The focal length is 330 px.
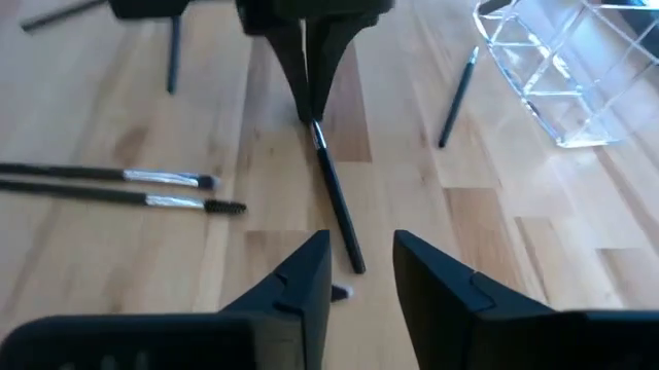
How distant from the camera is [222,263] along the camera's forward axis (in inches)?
6.84

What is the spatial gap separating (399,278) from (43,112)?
0.246 m

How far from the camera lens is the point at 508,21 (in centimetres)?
35.2

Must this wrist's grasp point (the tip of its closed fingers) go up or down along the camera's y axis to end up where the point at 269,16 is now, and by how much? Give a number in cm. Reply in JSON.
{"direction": "up", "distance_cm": 10.7}

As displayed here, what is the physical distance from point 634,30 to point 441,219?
14.31 inches

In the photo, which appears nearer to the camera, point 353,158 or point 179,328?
point 179,328

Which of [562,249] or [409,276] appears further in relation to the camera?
[562,249]

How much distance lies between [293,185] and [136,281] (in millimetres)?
96

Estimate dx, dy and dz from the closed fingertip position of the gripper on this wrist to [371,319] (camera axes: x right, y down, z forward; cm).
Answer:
(0.7, 4.8, 5.9)

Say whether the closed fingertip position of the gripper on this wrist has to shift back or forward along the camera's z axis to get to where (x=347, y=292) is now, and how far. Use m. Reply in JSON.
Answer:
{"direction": "forward", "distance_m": 0.062}

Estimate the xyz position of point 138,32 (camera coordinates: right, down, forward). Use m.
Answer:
(-0.158, -0.124, 0.267)

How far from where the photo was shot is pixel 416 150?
23.4 centimetres

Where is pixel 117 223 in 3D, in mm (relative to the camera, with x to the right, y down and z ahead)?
(-117, 20, 178)

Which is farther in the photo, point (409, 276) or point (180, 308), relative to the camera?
point (180, 308)

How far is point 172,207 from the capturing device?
0.617 feet

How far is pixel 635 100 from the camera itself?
11.92 inches

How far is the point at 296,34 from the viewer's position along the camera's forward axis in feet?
0.603

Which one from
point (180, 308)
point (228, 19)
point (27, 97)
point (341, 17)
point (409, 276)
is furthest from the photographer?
point (228, 19)

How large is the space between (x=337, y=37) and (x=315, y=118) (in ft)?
0.195

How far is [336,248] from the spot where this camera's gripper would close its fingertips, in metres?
0.080

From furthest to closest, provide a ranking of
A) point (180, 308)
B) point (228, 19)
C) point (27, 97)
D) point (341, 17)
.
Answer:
point (228, 19), point (27, 97), point (341, 17), point (180, 308)

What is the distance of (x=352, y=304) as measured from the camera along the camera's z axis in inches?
6.73

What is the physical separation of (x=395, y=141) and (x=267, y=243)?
11.5 cm

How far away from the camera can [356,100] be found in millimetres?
255

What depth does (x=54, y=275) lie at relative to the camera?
0.160 metres

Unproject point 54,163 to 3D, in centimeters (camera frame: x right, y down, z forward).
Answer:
(-16.3, -1.3, 19.3)
